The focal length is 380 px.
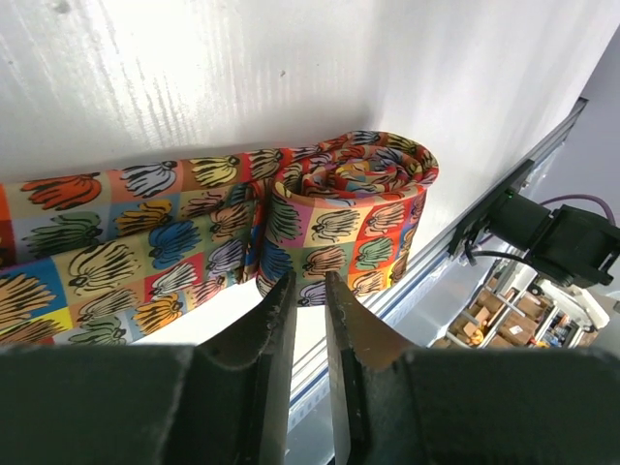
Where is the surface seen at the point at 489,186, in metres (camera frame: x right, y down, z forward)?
(0.212, -0.052, 0.459)

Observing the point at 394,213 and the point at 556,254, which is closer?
the point at 394,213

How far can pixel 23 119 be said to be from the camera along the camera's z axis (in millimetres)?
85

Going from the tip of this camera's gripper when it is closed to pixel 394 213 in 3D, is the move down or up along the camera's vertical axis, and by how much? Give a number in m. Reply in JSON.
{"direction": "up", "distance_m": 0.024}

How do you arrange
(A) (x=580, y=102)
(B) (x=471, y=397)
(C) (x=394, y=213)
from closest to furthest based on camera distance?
(B) (x=471, y=397) → (C) (x=394, y=213) → (A) (x=580, y=102)

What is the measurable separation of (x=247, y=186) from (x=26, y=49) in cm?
6.8

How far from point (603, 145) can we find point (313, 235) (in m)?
0.751

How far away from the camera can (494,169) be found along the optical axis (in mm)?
427

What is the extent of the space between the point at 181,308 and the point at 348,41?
11.8 cm

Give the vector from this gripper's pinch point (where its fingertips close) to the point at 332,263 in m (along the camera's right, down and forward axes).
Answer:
(0.009, -0.004, -0.002)

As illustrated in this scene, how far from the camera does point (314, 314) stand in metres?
0.268

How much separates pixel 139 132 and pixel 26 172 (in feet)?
0.096

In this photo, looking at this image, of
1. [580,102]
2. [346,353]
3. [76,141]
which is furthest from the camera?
[580,102]

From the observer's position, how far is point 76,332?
0.103m

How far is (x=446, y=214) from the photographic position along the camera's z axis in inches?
15.10

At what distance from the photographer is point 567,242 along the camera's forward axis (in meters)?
0.432

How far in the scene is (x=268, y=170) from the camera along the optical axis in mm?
137

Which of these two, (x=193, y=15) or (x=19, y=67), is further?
(x=193, y=15)

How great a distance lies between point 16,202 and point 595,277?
1.641 ft

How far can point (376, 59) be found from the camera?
0.168 m

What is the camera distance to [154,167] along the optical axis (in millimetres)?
108

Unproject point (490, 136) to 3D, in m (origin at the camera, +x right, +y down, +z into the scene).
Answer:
(0.163, -0.086, 0.350)

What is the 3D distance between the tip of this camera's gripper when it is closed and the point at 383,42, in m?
0.105

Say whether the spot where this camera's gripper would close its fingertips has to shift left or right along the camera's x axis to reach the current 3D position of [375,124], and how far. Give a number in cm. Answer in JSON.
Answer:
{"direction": "right", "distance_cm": 3.3}

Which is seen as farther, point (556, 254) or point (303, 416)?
point (556, 254)

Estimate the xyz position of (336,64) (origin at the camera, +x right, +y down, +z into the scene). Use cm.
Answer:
(0.9, -6.5, 15.1)

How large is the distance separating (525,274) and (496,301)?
2.680m
